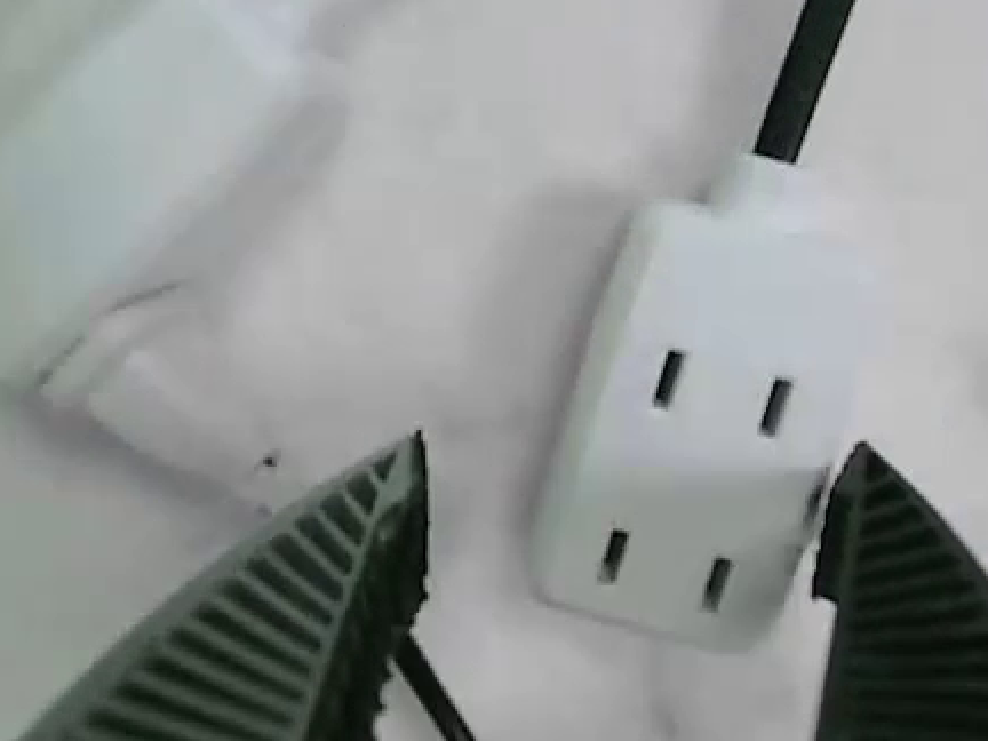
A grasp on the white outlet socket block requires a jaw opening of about 31mm.
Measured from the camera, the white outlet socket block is 120mm away.
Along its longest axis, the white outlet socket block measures 58mm.
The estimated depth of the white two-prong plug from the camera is 118mm.
